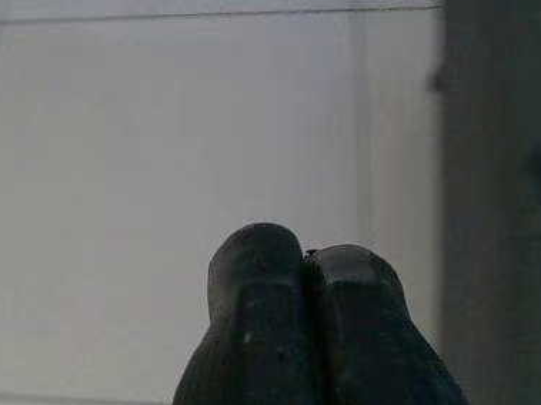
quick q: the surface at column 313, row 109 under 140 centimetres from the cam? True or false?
true

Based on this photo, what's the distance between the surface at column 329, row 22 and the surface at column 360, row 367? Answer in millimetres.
851 millimetres

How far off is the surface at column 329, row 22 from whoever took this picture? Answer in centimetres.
86.3 centimetres

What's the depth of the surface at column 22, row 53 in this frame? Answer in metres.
0.872 metres

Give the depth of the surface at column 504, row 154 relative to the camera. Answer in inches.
13.8 inches

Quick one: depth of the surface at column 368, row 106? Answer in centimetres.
81.0 centimetres

